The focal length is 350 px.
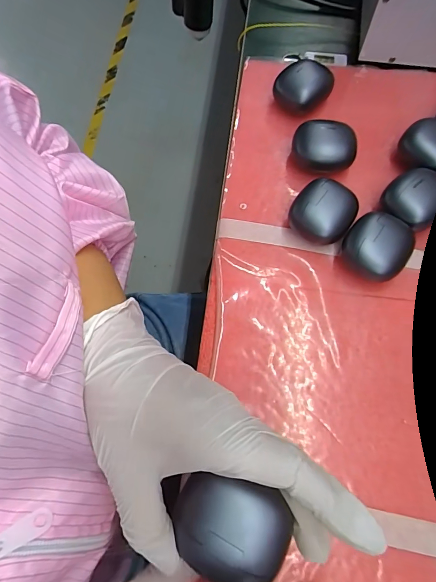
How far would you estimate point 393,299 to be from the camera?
288 millimetres

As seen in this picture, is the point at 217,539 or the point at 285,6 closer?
the point at 217,539

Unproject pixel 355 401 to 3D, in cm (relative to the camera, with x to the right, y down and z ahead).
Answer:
(10.3, 8.2, 26.3)

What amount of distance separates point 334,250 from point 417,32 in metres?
0.251

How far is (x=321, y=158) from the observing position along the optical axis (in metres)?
0.319

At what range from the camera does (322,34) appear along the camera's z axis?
41.6 cm

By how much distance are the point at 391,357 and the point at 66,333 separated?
234 mm

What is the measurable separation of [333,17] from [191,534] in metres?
0.539

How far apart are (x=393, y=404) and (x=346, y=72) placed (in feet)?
1.137

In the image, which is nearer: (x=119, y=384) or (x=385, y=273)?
(x=119, y=384)

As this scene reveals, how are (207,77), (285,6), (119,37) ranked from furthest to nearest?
(207,77)
(119,37)
(285,6)

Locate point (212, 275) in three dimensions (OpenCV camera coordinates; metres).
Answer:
(-0.005, -0.013, 0.304)

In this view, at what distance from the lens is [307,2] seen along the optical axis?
1.412 ft

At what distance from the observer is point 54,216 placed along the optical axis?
155 mm

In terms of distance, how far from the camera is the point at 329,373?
0.886ft

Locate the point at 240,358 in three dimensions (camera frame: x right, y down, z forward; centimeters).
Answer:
(1.8, 5.3, 27.7)

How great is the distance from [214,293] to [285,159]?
6.19 inches

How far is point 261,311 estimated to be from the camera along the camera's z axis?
0.289m

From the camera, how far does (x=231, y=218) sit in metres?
0.321

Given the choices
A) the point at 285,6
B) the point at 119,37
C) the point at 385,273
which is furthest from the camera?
the point at 119,37

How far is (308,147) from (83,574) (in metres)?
0.345

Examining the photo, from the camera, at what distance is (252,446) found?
0.158 meters
